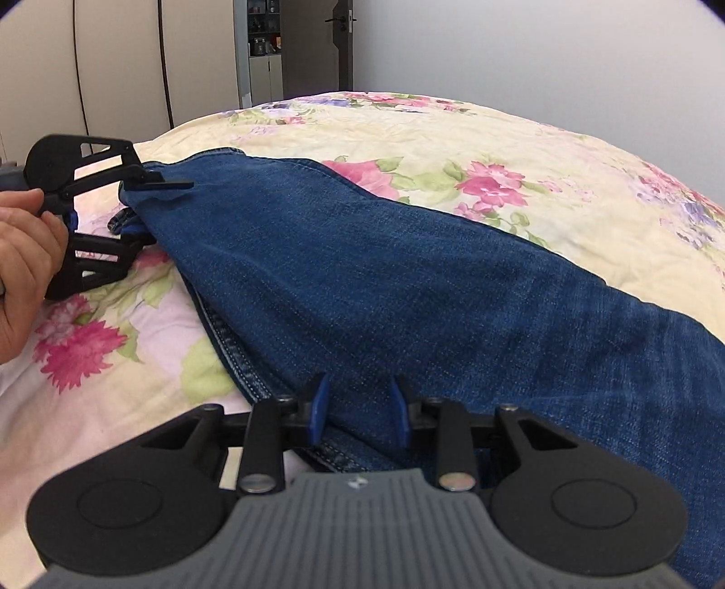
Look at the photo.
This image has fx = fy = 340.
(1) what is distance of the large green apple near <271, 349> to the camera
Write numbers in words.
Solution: Not found
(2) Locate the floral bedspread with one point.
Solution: <453, 136>
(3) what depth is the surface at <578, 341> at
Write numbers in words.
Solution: Sixteen centimetres
